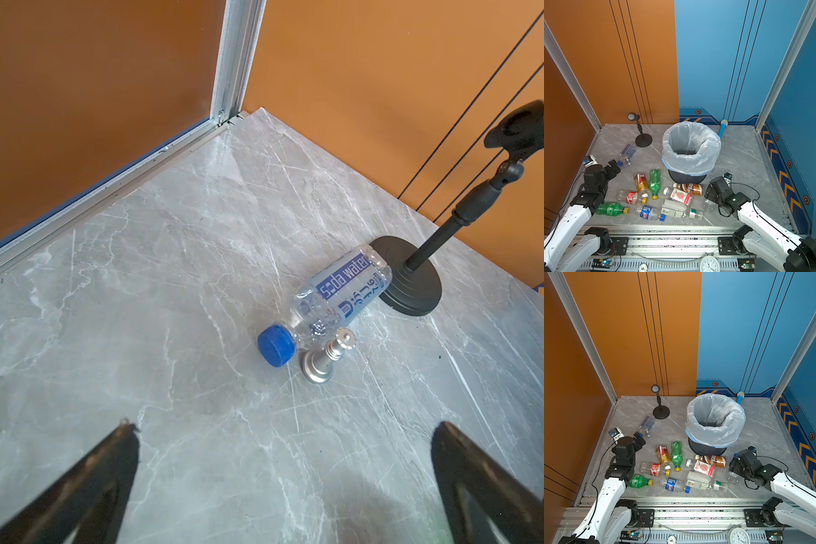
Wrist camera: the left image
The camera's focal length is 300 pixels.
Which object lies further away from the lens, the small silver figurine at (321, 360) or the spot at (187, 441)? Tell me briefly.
The small silver figurine at (321, 360).
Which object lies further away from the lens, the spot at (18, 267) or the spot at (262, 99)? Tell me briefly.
The spot at (262, 99).
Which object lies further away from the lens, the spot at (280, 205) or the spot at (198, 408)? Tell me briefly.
The spot at (280, 205).
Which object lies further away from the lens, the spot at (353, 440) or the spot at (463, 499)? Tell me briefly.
The spot at (353, 440).
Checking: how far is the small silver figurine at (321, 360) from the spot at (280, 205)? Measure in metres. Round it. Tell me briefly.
Roughly 0.22 metres in a straight line.
